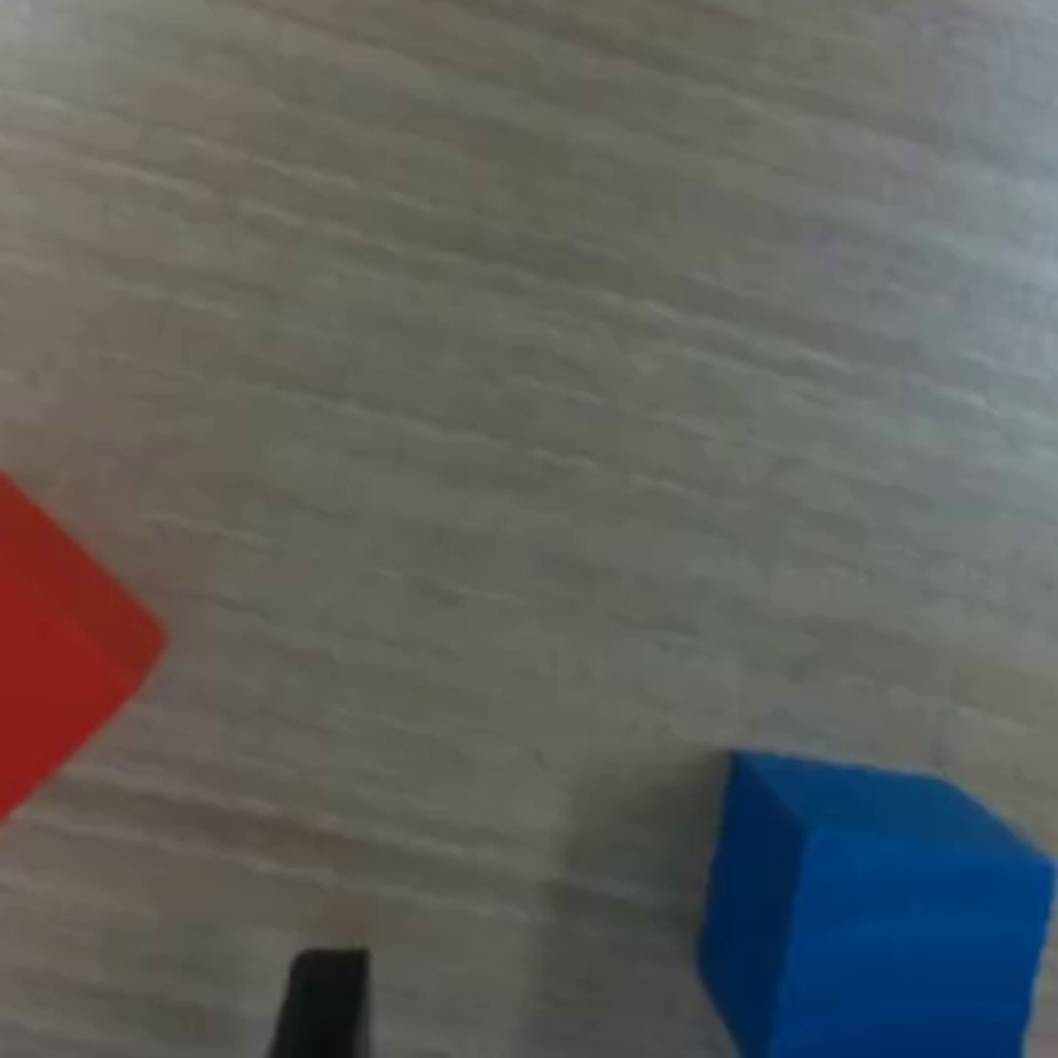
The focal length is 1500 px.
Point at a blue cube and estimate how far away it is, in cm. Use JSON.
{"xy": [877, 916], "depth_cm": 14.3}
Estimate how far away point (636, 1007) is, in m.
0.168
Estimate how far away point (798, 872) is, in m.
0.143
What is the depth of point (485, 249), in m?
0.157
